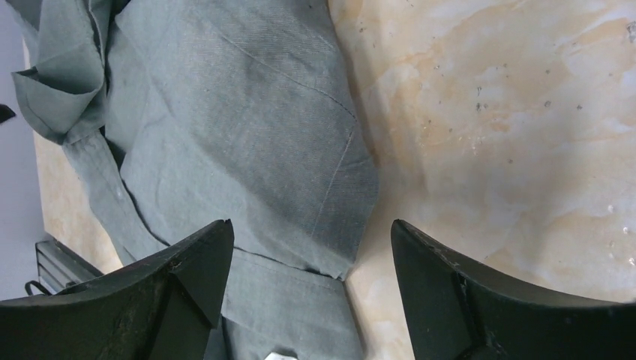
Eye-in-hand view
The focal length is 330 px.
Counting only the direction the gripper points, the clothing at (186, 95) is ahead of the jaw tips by 3.0 inches.
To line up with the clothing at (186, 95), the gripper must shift left.
